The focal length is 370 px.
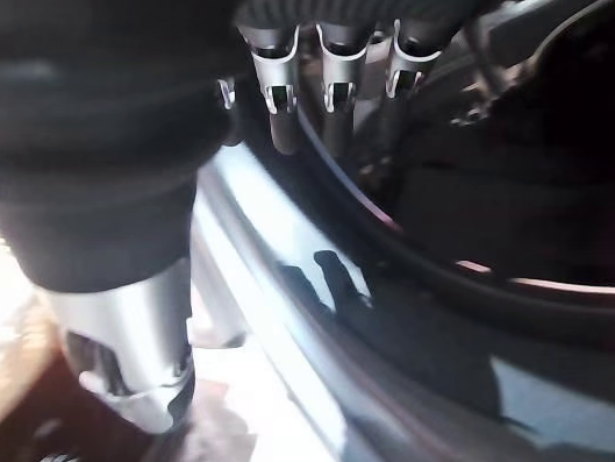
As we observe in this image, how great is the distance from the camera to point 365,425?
5.64 inches

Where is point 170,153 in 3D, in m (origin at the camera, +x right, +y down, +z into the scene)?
(-0.024, -0.013, 0.062)

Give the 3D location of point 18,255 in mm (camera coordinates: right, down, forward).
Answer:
(-55, 5, 67)

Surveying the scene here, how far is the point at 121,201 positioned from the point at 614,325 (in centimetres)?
17.4

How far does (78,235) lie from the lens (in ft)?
0.21

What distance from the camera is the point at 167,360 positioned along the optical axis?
0.09 metres

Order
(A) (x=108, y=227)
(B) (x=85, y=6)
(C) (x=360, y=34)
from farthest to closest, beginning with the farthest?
(C) (x=360, y=34), (A) (x=108, y=227), (B) (x=85, y=6)

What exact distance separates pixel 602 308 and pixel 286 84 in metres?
0.15

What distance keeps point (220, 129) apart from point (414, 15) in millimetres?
47

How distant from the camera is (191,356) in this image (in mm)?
102

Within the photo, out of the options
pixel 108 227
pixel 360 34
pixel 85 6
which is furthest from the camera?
pixel 360 34

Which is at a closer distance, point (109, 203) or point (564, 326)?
point (109, 203)

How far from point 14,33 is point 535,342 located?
178 mm

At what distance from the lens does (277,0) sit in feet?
0.21

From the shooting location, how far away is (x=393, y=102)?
0.497ft

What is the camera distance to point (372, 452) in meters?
0.14

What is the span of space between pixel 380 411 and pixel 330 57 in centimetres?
13.3

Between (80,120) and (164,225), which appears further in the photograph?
(164,225)

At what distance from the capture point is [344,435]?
14.5 centimetres

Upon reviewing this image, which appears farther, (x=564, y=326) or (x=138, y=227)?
(x=564, y=326)

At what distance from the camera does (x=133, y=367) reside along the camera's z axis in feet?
0.29

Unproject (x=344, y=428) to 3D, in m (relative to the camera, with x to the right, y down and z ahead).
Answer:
(0.015, 0.078, 0.146)
